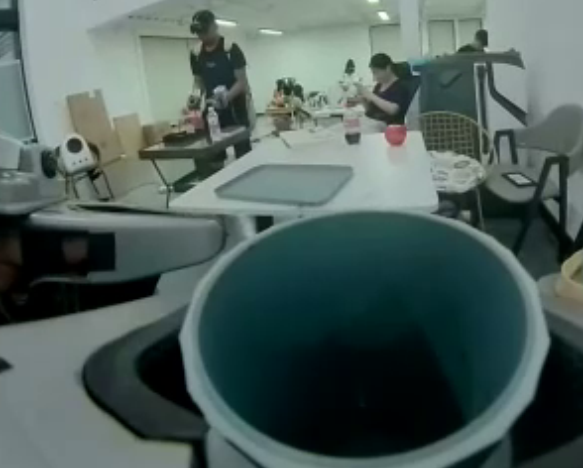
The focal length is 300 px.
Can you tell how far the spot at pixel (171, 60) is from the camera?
About 20 ft
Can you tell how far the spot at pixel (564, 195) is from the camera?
About 3 ft
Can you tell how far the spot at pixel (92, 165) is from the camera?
About 10 ft
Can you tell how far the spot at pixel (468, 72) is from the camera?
About 4 ft
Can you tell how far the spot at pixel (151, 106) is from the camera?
About 20 ft
